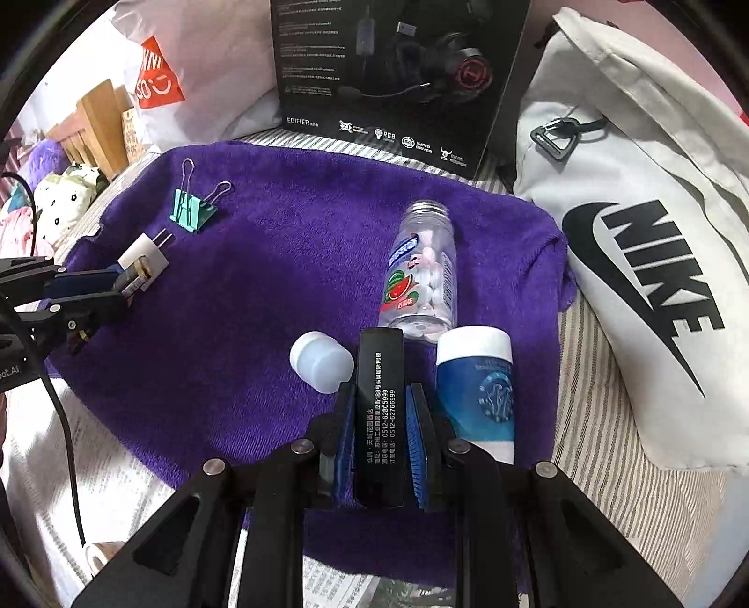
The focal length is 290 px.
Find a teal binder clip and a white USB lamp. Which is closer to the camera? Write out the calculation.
Teal binder clip: pixel (191, 211), depth ≈ 16.9 cm
White USB lamp: pixel (321, 361), depth ≈ 12.0 cm
Compare the depths: 12.0 < 16.9
Closer to the camera: white USB lamp
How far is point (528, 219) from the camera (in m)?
0.15
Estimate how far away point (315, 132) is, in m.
0.24
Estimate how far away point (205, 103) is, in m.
0.18
